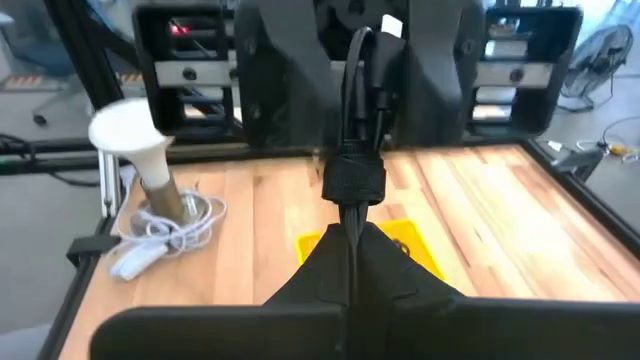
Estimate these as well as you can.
The estimated depth of pixel (160, 35) from the camera is 5 inches.
Pixel (621, 78) is at a depth of 117 inches.
A string stretched from pixel (246, 113) to pixel (20, 327) would measure 17 inches.
From pixel (621, 78) to pixel (521, 38) it is 159 inches.
Between pixel (521, 38) and pixel (20, 327), the one closer to the camera is pixel (521, 38).
Pixel (174, 232) and pixel (174, 90) are 12 inches apart.
Between pixel (174, 90) and pixel (174, 232), the one more in the foreground is pixel (174, 90).
